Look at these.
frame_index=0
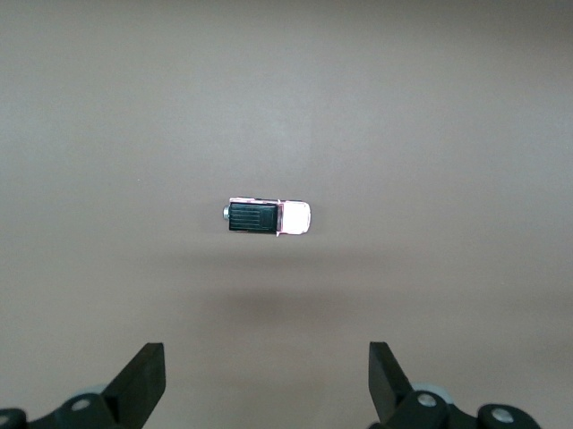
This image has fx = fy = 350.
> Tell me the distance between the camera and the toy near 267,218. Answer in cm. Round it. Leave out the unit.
51
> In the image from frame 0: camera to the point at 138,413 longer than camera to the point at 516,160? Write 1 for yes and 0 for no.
0
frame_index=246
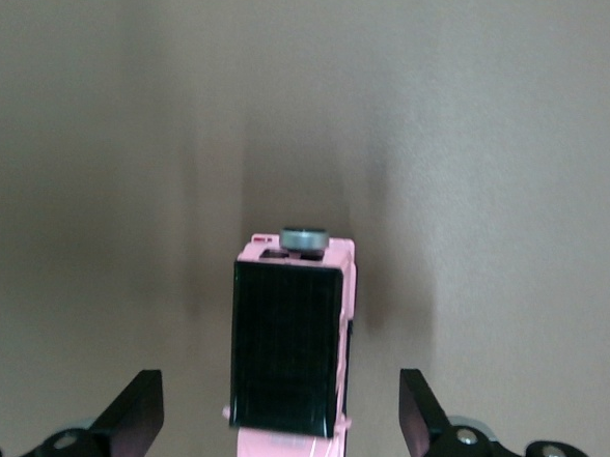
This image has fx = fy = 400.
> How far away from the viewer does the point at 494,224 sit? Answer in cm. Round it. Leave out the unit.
18
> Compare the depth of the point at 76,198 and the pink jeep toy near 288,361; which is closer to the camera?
pink jeep toy near 288,361
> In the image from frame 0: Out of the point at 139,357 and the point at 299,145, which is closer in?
point at 139,357
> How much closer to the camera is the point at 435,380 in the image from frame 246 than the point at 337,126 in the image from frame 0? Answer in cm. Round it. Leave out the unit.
34
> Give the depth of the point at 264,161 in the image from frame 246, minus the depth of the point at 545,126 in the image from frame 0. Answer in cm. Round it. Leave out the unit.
-35
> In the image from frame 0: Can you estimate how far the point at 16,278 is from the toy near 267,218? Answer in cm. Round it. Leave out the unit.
42
